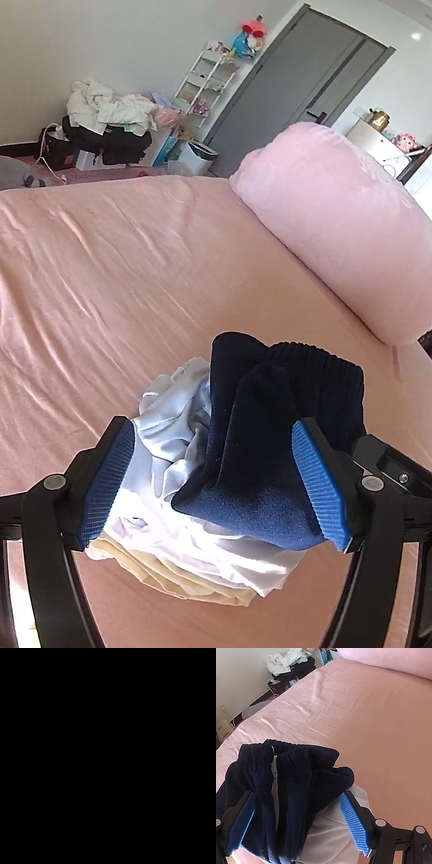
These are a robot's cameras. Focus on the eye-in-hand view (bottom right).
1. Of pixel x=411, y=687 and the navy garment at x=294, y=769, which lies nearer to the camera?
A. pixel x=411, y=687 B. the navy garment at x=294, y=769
B
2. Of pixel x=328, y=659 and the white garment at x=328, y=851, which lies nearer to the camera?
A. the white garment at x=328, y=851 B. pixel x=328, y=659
A
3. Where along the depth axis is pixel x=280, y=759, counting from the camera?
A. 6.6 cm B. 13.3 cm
B
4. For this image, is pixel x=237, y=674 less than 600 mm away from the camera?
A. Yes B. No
B
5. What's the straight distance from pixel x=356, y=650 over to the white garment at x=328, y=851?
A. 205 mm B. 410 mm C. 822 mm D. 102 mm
C
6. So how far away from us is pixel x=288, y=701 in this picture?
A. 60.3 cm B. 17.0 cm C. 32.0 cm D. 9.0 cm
A
